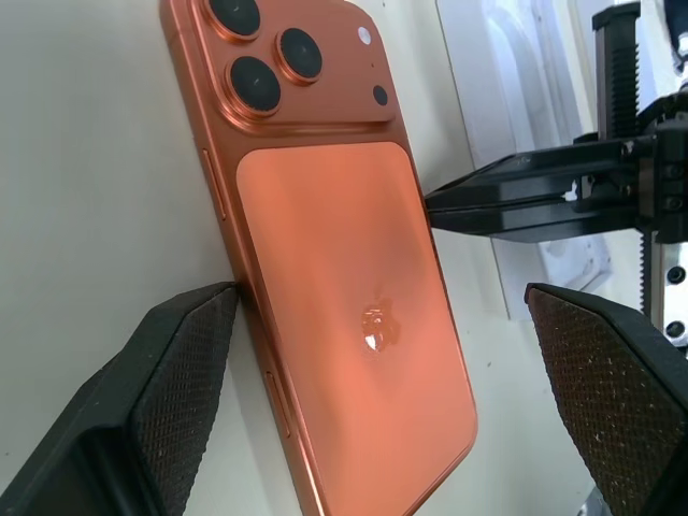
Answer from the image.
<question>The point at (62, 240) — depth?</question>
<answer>about 3.3 inches</answer>
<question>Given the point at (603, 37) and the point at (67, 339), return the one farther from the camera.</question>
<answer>the point at (603, 37)</answer>
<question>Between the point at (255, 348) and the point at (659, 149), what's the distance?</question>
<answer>about 5.5 inches</answer>
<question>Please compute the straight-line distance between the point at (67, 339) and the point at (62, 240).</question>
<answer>about 0.8 inches</answer>
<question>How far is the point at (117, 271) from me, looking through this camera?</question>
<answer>about 3.5 inches</answer>
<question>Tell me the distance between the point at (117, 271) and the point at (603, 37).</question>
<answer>about 7.4 inches</answer>
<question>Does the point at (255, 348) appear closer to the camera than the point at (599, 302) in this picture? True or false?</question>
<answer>false</answer>
